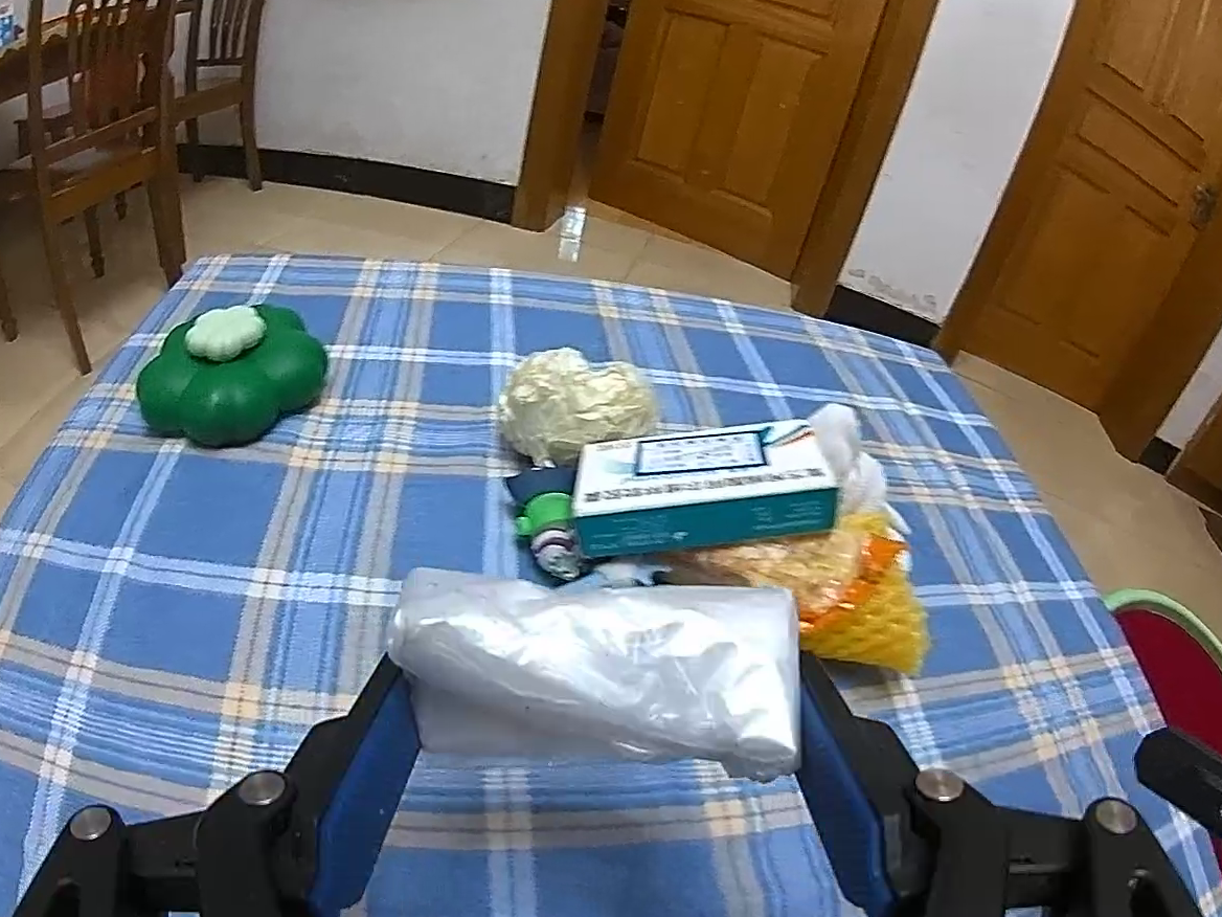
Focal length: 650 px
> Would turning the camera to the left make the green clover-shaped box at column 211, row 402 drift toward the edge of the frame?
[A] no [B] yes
[A]
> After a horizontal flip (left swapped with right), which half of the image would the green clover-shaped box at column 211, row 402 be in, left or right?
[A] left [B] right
[B]
